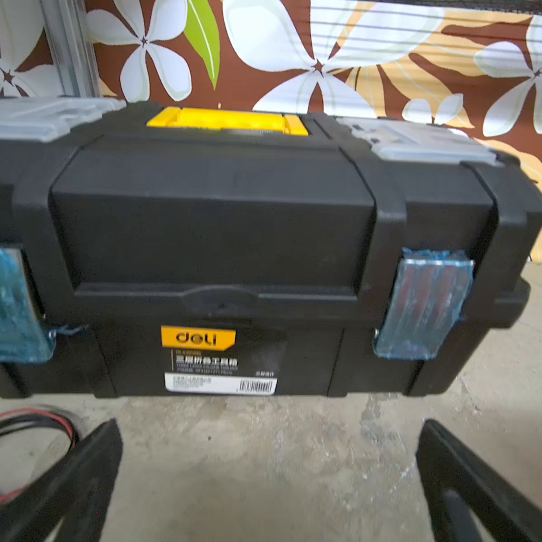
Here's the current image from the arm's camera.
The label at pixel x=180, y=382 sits 0.231 metres from the camera.
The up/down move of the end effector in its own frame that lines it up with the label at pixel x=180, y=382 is 0.090 metres down.
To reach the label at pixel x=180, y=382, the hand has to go left.
